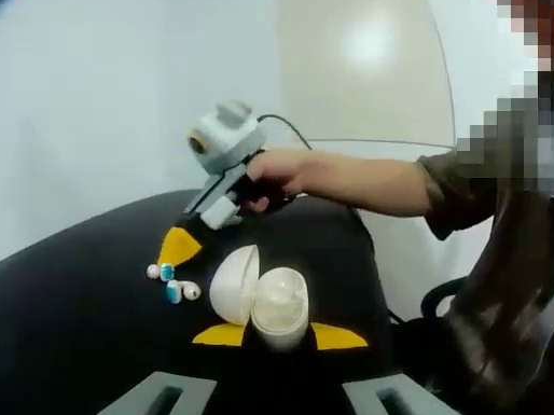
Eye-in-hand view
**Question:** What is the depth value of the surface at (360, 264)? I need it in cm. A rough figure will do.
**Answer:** 20

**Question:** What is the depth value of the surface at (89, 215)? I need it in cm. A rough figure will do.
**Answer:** 51

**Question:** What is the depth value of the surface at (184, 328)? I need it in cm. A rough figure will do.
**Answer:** 13

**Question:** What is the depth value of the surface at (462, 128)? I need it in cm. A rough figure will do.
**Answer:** 57

